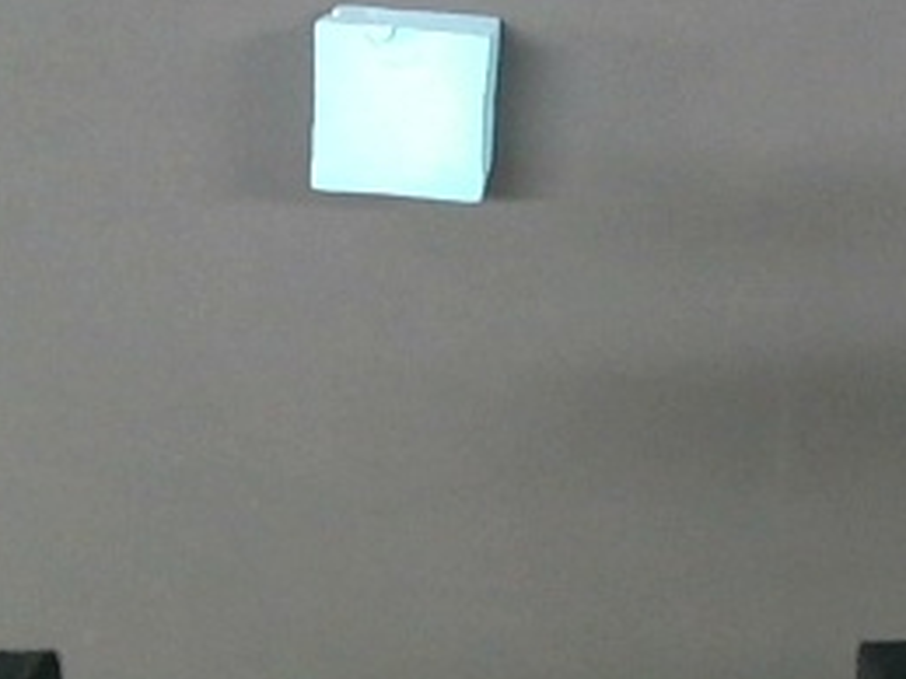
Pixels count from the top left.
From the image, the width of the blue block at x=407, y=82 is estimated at 2.4 in.
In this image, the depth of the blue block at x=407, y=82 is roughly 18.5 in.
